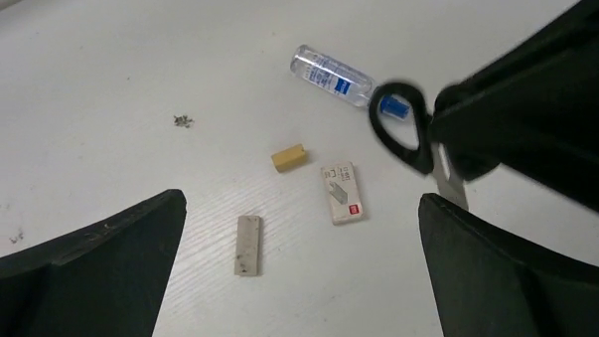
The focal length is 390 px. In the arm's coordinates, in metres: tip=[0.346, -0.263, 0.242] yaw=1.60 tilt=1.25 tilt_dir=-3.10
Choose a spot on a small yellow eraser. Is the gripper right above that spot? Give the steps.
Small yellow eraser: at (290, 158)
Where the gripper would land: (318, 261)
Offset right in the picture ≈ -0.026 m
Offset up in the picture ≈ 0.091 m
Picture right, in the arm's axes = (cos(yaw), sin(yaw)) = (cos(1.60), sin(1.60)) = (-0.029, 1.000)
Picture up, in the arm's axes = (-sin(yaw), cos(yaw)) = (-1.000, -0.029)
Move = offset right * picture right + offset up * picture up = -0.026 * (-0.029, 1.000) + 0.091 * (-1.000, -0.029) = (-0.090, -0.029) m
New position = tip + move = (0.346, -0.263) + (-0.090, -0.029) = (0.256, -0.292) m
Length of the move = sqrt((-0.090)^2 + (-0.029)^2) = 0.095 m
Lined up (within 0.02 m)? 0.095 >= 0.02, so no
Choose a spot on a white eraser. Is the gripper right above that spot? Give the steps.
White eraser: at (339, 176)
Where the gripper would land: (318, 261)
Offset right in the picture ≈ 0.020 m
Offset up in the picture ≈ 0.075 m
Picture right, in the arm's axes = (cos(yaw), sin(yaw)) = (cos(1.60), sin(1.60)) = (-0.029, 1.000)
Picture up, in the arm's axes = (-sin(yaw), cos(yaw)) = (-1.000, -0.029)
Move = offset right * picture right + offset up * picture up = 0.020 * (-0.029, 1.000) + 0.075 * (-1.000, -0.029) = (-0.076, 0.018) m
New position = tip + move = (0.346, -0.263) + (-0.076, 0.018) = (0.270, -0.245) m
Length of the move = sqrt((-0.076)^2 + 0.018^2) = 0.078 m
Lined up (within 0.02 m)? 0.078 >= 0.02, so no
